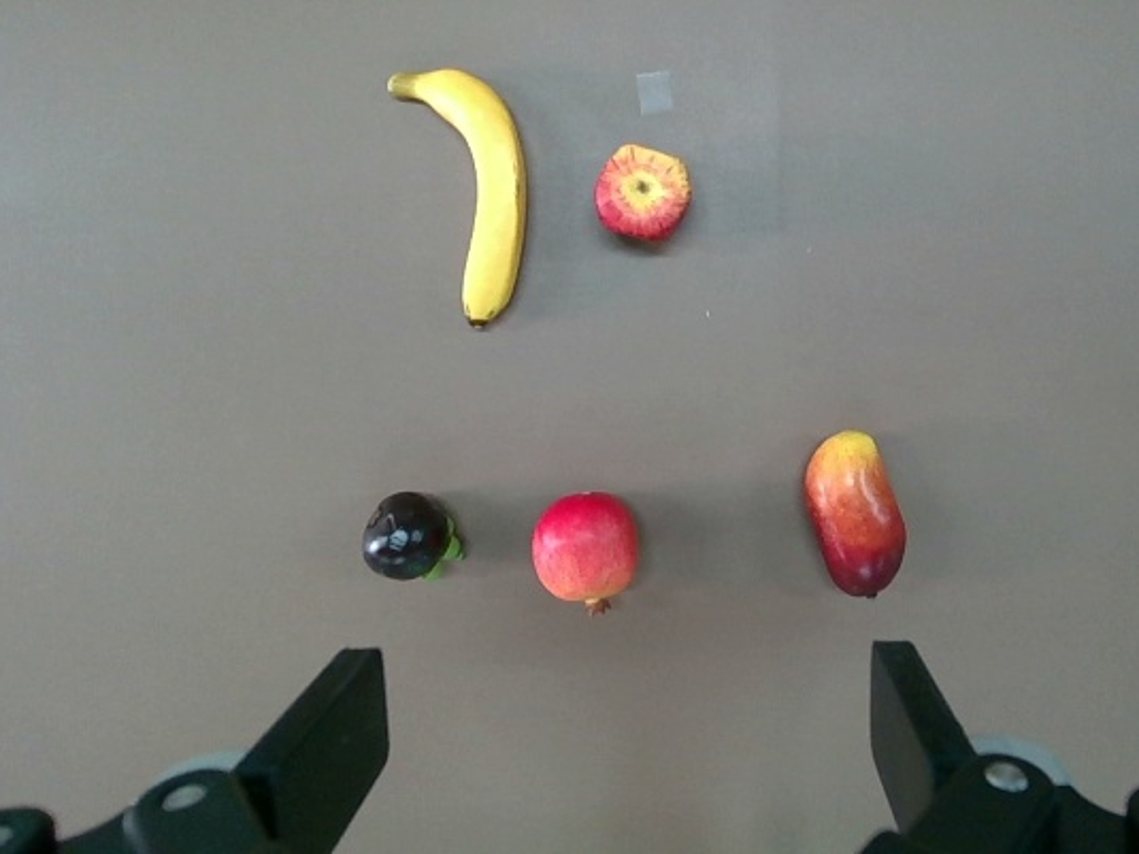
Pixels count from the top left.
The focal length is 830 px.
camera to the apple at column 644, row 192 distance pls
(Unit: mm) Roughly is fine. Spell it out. five hundred fifty-four millimetres
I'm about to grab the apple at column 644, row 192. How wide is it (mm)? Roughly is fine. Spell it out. sixty-two millimetres
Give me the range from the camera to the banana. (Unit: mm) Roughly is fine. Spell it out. five hundred seventy-nine millimetres
